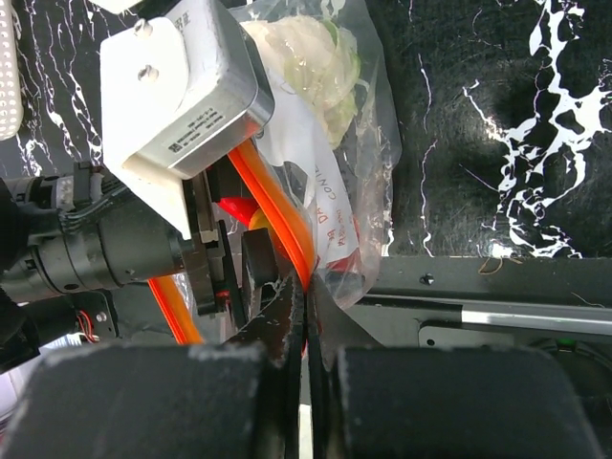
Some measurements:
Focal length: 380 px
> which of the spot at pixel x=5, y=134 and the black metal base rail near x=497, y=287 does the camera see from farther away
The spot at pixel x=5, y=134 is further.
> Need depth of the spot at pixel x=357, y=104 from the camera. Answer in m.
Its depth is about 0.283 m.
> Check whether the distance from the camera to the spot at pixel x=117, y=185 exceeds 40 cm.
No.
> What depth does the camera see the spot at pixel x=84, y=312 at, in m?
Looks like 0.536 m.
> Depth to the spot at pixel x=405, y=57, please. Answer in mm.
Roughly 264 mm.
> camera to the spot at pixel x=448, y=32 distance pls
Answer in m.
Close to 0.248 m.
